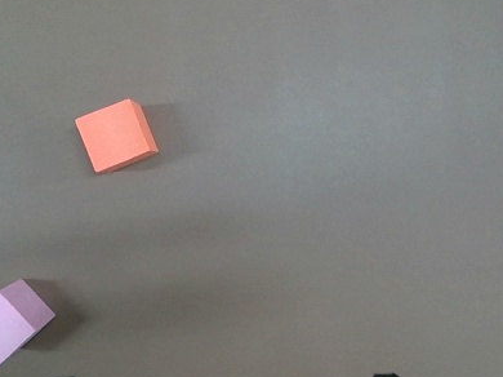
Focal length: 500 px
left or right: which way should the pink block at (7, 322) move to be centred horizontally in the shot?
right
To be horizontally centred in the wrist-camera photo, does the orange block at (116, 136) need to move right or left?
right
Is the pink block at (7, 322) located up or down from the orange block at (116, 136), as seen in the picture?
down
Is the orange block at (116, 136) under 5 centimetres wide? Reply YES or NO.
NO
